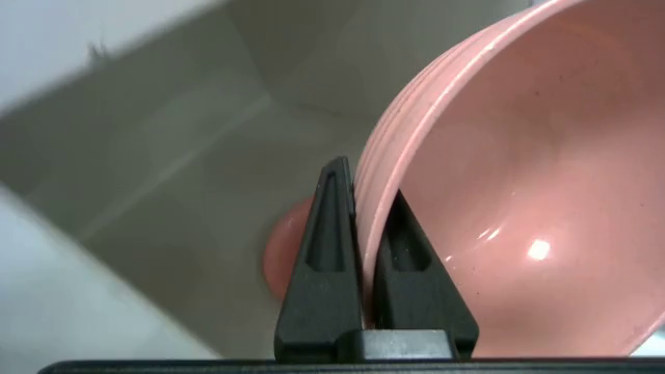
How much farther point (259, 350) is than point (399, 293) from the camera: 27 cm.
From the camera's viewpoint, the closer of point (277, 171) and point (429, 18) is point (429, 18).
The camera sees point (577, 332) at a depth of 14 cm.
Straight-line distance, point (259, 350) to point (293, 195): 20 cm.
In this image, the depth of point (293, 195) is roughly 48 cm.
